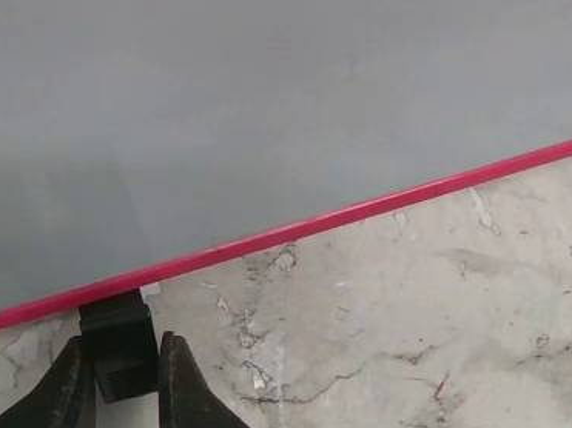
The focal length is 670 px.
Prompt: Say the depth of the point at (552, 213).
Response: 19.7 cm

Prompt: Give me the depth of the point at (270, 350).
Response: 16.6 cm

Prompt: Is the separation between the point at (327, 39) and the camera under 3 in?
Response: nope

